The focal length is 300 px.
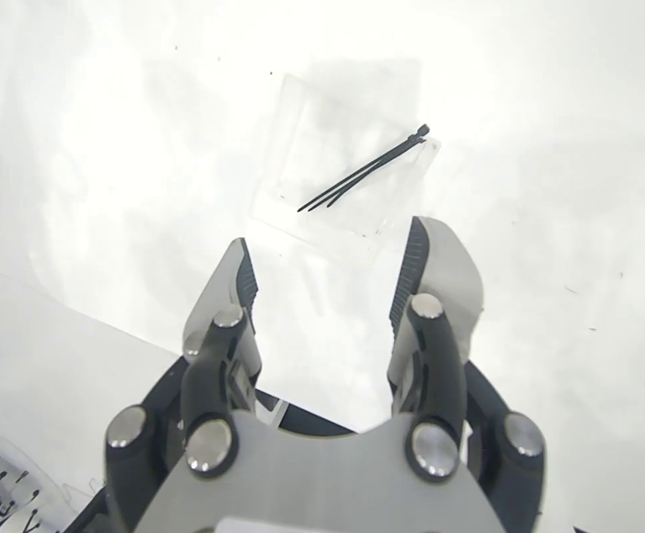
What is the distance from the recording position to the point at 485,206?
19.7cm

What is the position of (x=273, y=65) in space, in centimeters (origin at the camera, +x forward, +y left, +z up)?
(18.5, 3.3, 13.6)

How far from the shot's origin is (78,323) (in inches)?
69.40

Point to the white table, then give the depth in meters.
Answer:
(537, 75), 0.154 meters

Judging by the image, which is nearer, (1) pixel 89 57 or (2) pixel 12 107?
(1) pixel 89 57

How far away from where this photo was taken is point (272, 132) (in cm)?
20.8

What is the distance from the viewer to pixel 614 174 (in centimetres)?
16.9

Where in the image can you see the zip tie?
(368, 169)

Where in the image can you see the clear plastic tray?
[312,128]

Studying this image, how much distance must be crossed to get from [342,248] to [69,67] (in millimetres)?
262

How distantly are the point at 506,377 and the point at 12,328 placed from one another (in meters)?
2.83

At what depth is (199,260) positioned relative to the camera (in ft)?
0.95

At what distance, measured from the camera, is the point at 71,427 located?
98.98 inches

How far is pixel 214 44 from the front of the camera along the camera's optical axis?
0.19m

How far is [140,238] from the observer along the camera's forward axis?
11.62 inches

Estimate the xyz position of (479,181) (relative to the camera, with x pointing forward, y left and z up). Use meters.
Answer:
(0.190, -0.104, 0.057)

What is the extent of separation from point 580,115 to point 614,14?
47mm

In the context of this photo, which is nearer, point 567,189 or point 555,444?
point 567,189

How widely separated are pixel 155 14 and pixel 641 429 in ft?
1.61

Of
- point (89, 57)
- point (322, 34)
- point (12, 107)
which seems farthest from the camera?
point (12, 107)
